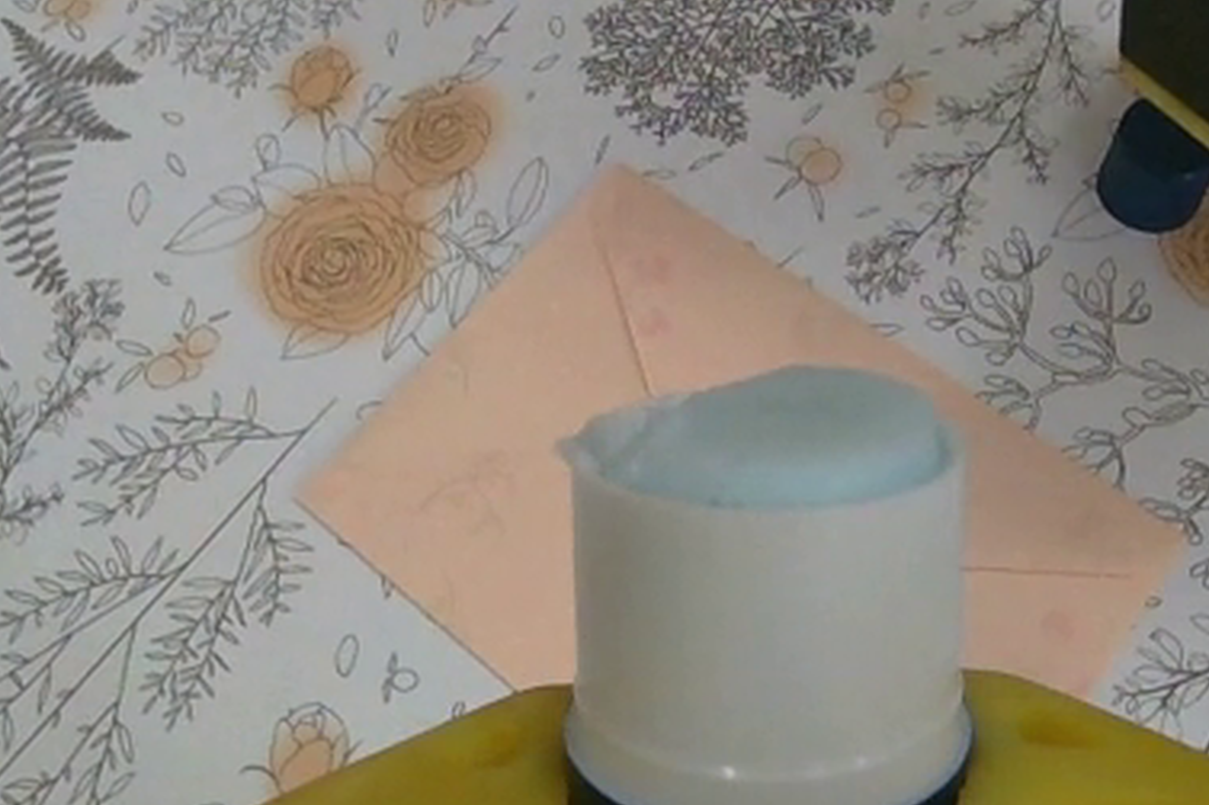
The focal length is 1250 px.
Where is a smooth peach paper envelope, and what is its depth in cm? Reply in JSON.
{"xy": [639, 299], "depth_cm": 29.8}
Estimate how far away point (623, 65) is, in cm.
33.2
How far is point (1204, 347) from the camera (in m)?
0.29
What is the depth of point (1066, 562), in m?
0.27
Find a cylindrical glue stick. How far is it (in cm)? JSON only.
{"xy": [768, 732], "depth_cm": 6.5}
